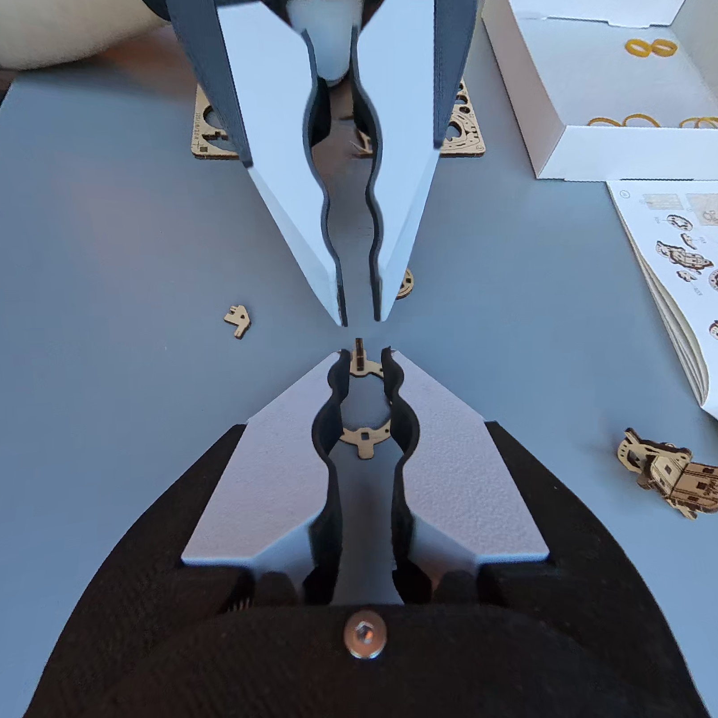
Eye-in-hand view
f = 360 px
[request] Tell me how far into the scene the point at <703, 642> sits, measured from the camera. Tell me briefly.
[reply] I'd say 128 mm.
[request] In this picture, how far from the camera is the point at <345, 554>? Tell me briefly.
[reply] Roughly 139 mm from the viewpoint.
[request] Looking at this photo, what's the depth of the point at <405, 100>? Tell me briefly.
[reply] Estimated at 124 mm.
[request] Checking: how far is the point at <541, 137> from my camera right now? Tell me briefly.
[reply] It's roughly 228 mm from the lens.
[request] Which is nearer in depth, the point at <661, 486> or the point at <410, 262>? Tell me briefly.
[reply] That's the point at <661, 486>.
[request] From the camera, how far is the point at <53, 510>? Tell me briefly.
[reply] It's 142 mm away.
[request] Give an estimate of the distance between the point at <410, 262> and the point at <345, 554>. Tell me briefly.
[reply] Roughly 150 mm.
